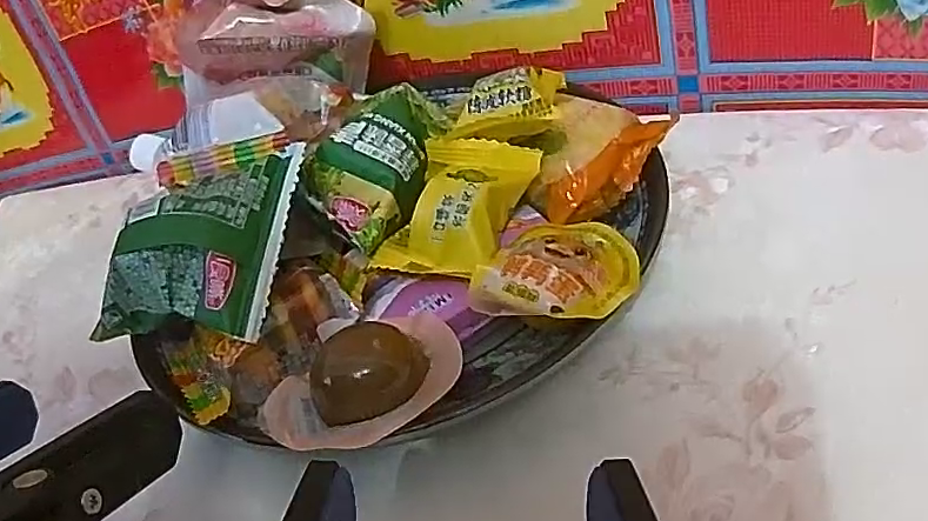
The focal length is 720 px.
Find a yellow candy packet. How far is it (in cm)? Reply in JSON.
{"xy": [475, 180], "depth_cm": 18.5}
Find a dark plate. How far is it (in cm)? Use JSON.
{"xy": [495, 355], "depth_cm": 18.3}
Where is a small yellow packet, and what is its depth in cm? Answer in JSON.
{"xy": [508, 106], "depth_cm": 19.6}
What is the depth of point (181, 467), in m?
0.19
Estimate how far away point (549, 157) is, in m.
0.20
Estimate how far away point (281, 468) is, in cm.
18.2
